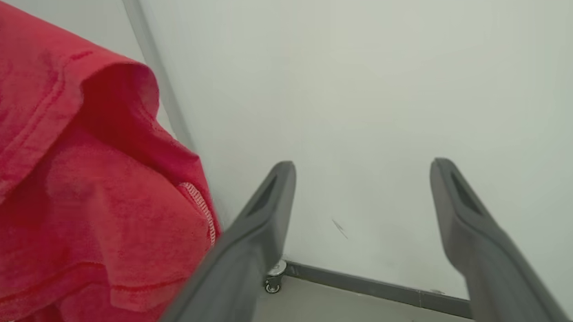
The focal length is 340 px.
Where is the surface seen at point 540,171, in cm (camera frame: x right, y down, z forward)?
(35.5, 1.5, 42.5)

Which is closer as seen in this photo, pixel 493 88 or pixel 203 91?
pixel 493 88

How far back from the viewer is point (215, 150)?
80.2 centimetres

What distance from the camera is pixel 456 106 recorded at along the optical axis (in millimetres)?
454

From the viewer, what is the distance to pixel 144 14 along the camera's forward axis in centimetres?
73.0

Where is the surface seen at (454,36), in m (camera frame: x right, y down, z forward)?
(0.220, -0.165, 0.415)

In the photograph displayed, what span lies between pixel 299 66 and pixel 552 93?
1.232ft

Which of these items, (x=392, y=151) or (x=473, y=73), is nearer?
(x=473, y=73)

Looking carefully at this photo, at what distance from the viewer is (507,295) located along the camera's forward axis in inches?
2.33

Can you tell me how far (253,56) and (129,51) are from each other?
0.843ft

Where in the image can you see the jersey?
[27,188]

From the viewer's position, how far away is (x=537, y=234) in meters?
0.467

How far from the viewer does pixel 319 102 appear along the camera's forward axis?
0.588 meters

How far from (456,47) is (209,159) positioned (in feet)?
1.924

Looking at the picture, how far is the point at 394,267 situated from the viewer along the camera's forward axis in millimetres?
667

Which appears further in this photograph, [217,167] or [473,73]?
[217,167]

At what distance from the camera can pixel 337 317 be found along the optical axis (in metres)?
0.715

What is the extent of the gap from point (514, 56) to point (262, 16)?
0.389 metres
